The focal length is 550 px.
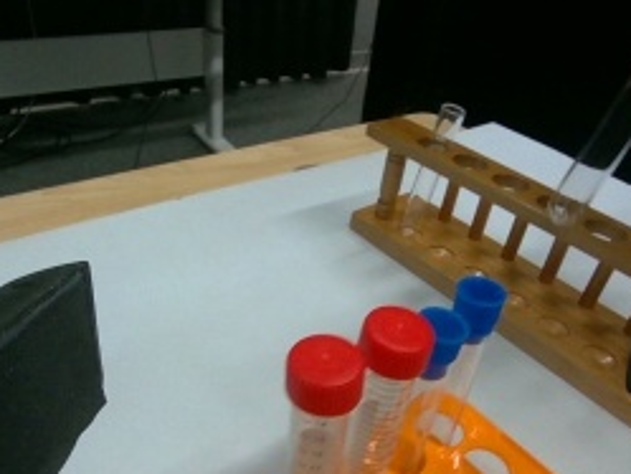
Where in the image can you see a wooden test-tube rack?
[520, 252]

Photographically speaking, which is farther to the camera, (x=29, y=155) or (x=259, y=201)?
(x=29, y=155)

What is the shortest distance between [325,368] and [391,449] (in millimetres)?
57

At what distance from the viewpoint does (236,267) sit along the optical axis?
37.1cm

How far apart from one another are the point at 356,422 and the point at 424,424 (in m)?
0.04

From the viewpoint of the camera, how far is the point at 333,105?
7.969 feet

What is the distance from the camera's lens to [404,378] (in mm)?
152

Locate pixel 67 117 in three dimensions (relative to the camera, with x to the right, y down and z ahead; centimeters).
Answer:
(-90.9, -43.4, 201.5)

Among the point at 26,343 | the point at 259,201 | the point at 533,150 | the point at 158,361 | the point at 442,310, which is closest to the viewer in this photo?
the point at 26,343

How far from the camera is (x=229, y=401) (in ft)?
0.90

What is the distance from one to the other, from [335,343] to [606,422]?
0.22m

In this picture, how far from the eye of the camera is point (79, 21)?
1814mm

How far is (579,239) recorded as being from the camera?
0.29 metres

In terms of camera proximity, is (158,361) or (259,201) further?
(259,201)

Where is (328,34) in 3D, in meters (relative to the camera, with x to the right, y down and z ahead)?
(0.058, -0.948, 2.622)

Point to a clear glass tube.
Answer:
(611, 133)

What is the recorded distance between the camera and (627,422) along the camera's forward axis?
28.9 cm

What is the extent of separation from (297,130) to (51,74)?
2.941ft

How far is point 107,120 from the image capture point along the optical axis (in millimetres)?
2043
